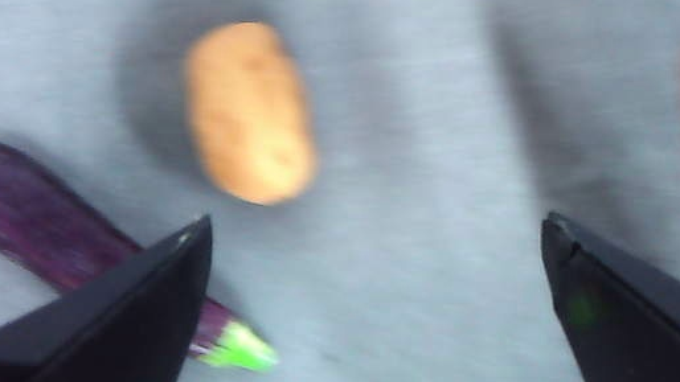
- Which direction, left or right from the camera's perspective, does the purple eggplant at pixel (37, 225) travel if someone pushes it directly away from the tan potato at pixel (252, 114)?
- left
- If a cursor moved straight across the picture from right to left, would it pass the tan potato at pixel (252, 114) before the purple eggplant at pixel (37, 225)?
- yes
